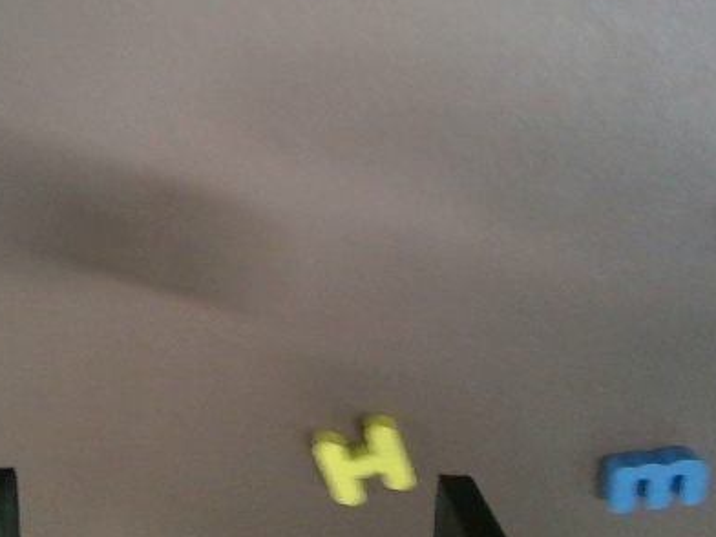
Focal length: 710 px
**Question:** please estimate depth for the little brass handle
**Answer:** I can't see the little brass handle here.

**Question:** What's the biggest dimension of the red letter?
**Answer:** The camera can't see the red letter from here.

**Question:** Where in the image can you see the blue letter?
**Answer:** (654, 479)

